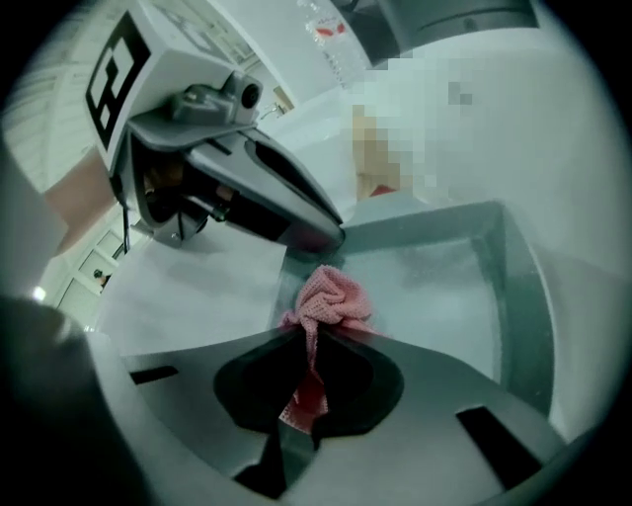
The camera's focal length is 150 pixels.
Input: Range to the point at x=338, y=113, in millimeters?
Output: 251 millimeters.
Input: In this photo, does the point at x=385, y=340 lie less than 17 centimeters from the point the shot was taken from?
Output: Yes.
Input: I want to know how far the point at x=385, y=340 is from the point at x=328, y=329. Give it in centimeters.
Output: 3.9 centimeters.
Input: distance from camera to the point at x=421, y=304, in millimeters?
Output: 85 millimeters.
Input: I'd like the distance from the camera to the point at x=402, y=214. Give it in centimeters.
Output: 8.4 centimeters.
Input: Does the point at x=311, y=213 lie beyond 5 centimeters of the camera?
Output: Yes.
